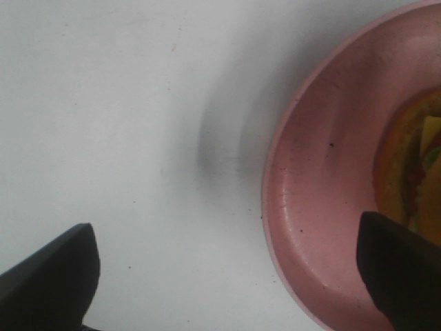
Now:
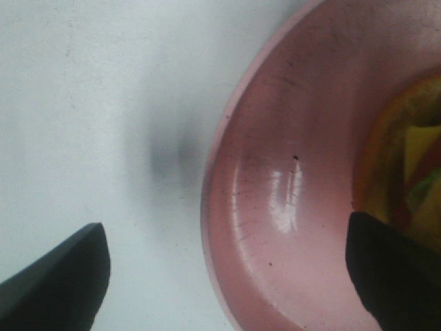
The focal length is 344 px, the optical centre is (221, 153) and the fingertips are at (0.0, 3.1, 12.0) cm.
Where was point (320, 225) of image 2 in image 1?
[344, 202]
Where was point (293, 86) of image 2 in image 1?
[337, 89]
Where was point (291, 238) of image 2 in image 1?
[319, 210]
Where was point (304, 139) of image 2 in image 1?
[340, 131]
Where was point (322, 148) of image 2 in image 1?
[354, 141]
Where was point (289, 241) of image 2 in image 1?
[318, 212]
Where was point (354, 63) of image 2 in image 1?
[384, 76]
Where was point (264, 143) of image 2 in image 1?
[310, 131]
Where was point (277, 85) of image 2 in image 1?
[326, 87]
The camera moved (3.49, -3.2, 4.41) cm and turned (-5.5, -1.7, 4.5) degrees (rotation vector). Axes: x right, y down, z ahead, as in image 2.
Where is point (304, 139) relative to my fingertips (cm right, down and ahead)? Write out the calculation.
Same point in image 1: (340, 131)
Lens distortion: small
Corrected for the turn = (340, 131) rotated by (5.5, 1.7, -4.5) degrees = (350, 87)
Shift in y = 87 - 139 = -52 px
Pixels from centre = 87 - 153 = -66 px
Depth = (focal length · move down - pixels from centre · move ahead) / shift = (344 · (-3.2) - (-66) · 4.41) / (-52) = (-1100.8 - (-291.06)) / (-52) = -809.74 / (-52) = 15.6 cm
Right of the camera = (x - centre x) · depth / focal length = (304 - 221) · 15.6 / 344 = 3.8 cm
Down from the camera = (y - centre y) · depth / focal length = (139 - 153) · 15.6 / 344 = -0.6 cm
From the fingertips = (right, down, depth) - fingertips = (3.8, -0.6, 15.6) - (0.0, 3.1, 12.0) = (3.8, -3.7, 3.6) cm
Would the fingertips close on that exact spot? no
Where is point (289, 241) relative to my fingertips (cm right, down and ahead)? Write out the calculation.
Same point in image 1: (318, 212)
Lens distortion: small
Corrected for the turn = (318, 212) rotated by (5.5, 1.7, -4.5) degrees = (331, 171)
Shift in y = 171 - 241 = -70 px
Pixels from centre = 171 - 153 = 18 px
Depth = (focal length · move down - pixels from centre · move ahead) / shift = (344 · (-3.2) - 18 · 4.41) / (-70) = (-1100.8 - 79.38) / (-70) = -1180.18 / (-70) = 16.9 cm
Right of the camera = (x - centre x) · depth / focal length = (289 - 221) · 16.9 / 344 = 3.3 cm
Down from the camera = (y - centre y) · depth / focal length = (241 - 153) · 16.9 / 344 = 4.3 cm
From the fingertips = (right, down, depth) - fingertips = (3.3, 4.3, 16.9) - (0.0, 3.1, 12.0) = (3.3, 1.2, 4.9) cm
Would the fingertips close on that exact spot? no
